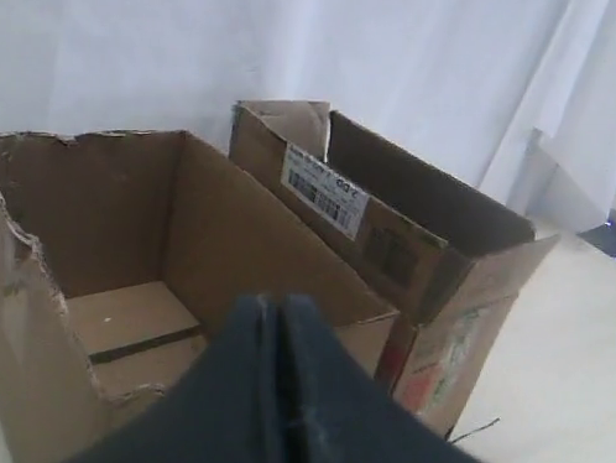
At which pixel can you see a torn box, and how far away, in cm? 37,346, 39.3 cm
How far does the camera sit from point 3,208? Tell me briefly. About 44.0 cm.
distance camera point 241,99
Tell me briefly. Around 70.2 cm.
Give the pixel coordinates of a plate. I don't see the plate anywhere in the frame.
